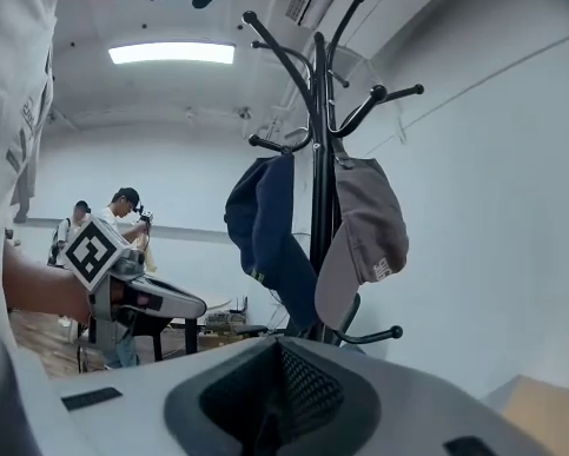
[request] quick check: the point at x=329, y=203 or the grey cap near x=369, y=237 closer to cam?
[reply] the grey cap near x=369, y=237
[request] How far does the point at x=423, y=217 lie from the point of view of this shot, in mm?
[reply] 938 millimetres
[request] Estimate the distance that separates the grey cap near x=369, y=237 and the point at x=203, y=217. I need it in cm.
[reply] 251.1 centimetres
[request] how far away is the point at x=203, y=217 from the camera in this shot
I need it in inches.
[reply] 93.9 inches
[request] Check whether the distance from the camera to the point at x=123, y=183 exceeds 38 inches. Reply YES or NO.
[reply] YES
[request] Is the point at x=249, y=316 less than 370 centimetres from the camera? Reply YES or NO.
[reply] YES
